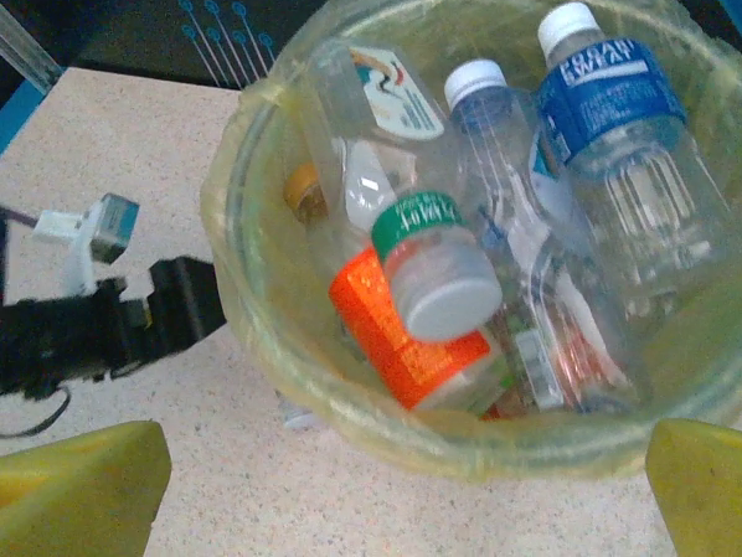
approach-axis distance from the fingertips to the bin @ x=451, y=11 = 26 cm
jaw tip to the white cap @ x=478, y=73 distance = 20 cm
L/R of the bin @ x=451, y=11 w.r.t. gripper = right
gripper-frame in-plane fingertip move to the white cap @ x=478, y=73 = 4 cm to the right; 5 cm up
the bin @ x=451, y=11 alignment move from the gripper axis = 3 cm to the right; 8 cm up
